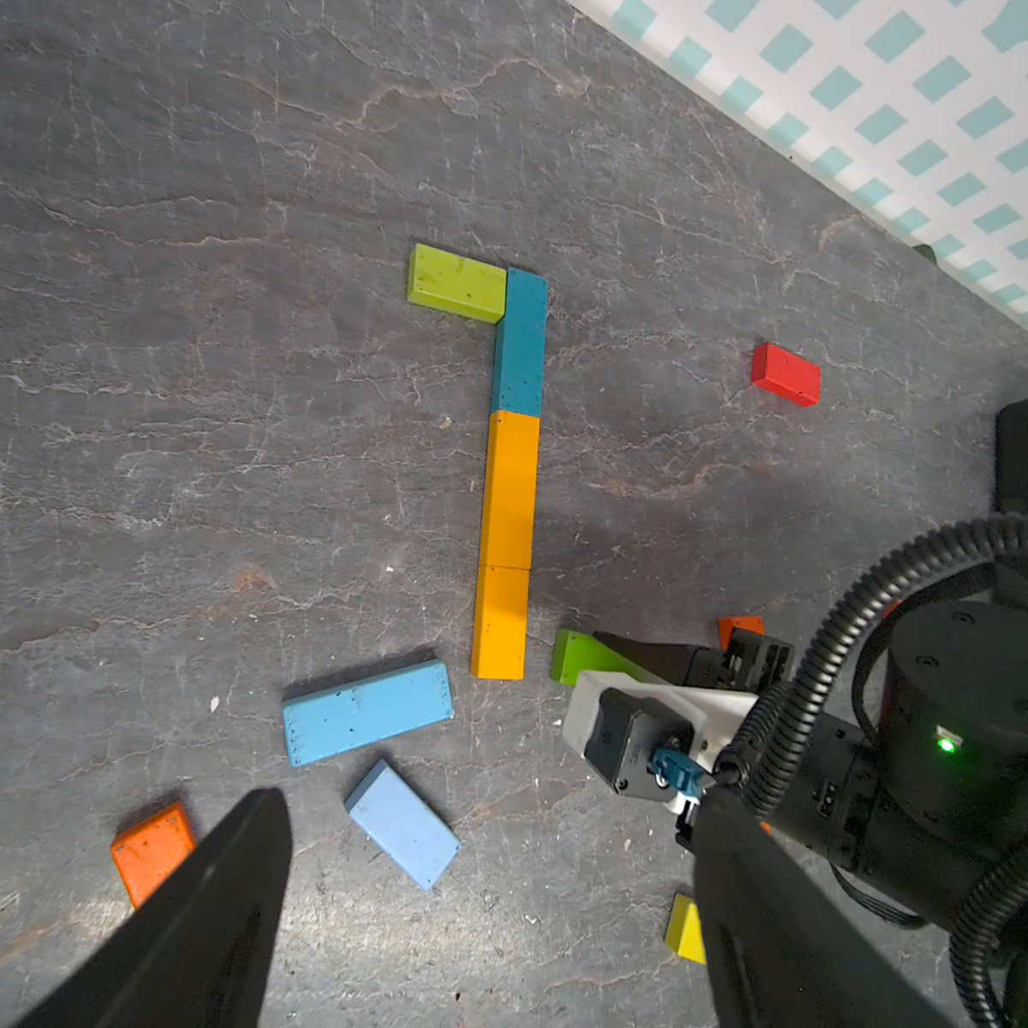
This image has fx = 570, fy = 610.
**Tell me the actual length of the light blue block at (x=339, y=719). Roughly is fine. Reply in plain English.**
Roughly 9 centimeters at its longest.

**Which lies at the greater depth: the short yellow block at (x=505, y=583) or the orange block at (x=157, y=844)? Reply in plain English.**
The farther one is the short yellow block.

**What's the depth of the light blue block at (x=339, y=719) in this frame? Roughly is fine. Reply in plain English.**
Depth: 29 centimeters.

